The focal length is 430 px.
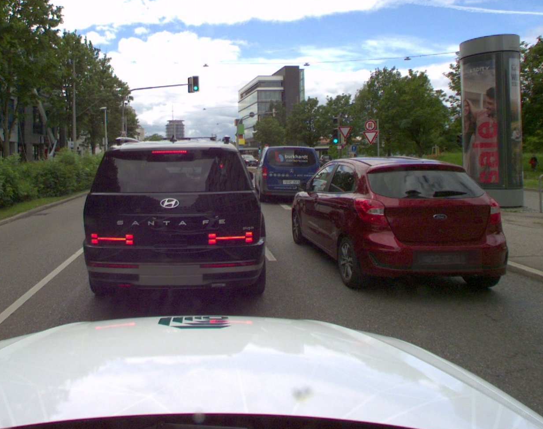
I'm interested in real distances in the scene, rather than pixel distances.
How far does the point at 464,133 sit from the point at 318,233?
30.8ft

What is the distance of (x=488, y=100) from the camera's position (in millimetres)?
13182

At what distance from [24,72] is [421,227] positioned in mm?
25548

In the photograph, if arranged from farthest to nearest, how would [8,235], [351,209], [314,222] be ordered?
1. [8,235]
2. [314,222]
3. [351,209]

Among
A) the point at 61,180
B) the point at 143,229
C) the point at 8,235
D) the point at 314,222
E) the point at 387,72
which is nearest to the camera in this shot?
the point at 143,229

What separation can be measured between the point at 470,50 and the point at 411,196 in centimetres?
1041

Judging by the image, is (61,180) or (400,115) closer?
(61,180)

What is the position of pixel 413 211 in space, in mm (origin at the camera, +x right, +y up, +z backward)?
(1384, 68, -4771)

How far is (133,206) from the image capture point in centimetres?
372

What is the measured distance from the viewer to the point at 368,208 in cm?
489

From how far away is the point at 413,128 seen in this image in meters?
46.2

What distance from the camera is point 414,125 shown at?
4475cm

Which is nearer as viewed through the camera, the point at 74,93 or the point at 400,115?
the point at 74,93

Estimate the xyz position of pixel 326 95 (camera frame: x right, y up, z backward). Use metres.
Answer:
(7.22, 16.34, -60.02)

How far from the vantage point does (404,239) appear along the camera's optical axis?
4.79 metres

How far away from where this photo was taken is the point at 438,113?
4539 centimetres

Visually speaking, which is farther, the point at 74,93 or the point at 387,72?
the point at 387,72

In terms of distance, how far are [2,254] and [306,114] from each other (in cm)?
6079

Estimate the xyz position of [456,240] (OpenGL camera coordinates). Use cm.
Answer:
(178, -21, -485)

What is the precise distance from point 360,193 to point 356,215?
0.25m

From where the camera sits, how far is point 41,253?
22.0ft

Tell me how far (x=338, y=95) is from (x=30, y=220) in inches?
2106

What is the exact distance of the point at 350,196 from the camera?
5476mm
